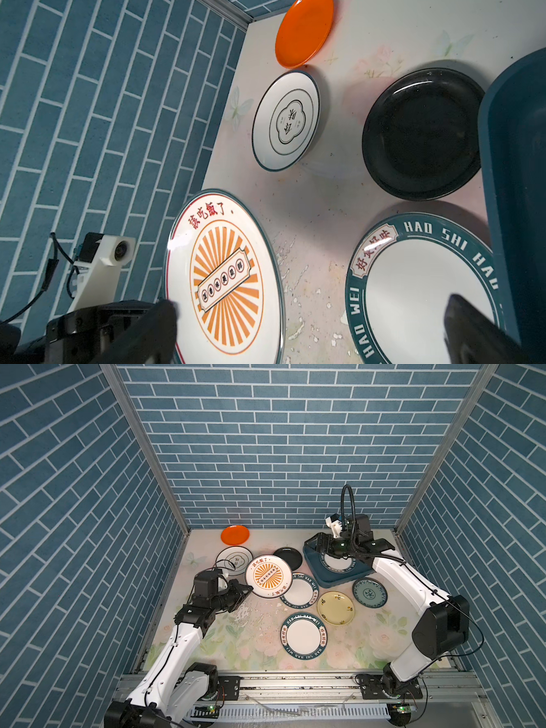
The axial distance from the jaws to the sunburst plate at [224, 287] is 11.7 centimetres.
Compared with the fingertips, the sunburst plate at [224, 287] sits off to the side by 7.2 centimetres to the left.
